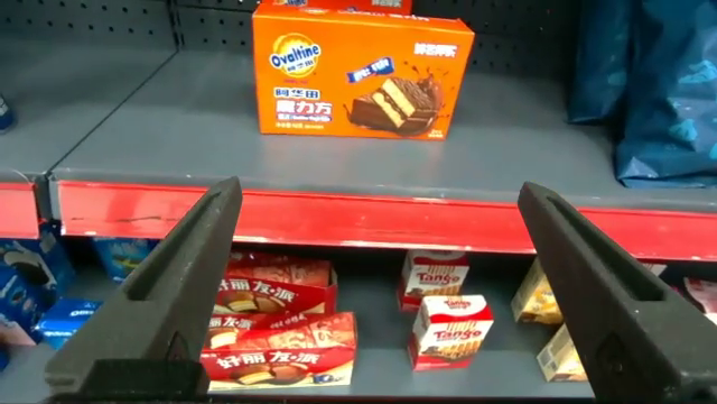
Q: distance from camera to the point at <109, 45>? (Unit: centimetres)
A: ~47.3 centimetres
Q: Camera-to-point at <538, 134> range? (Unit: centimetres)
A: ~38.0 centimetres
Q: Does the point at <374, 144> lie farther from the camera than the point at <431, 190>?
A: Yes
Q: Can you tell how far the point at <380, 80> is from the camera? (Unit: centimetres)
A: ~30.6 centimetres
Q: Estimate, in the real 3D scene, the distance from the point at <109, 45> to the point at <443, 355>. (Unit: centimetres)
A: ~63.1 centimetres
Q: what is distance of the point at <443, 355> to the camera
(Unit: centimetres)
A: ~55.8 centimetres
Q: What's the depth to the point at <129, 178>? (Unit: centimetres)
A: ~27.3 centimetres
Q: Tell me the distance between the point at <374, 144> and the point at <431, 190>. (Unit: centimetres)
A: ~7.6 centimetres
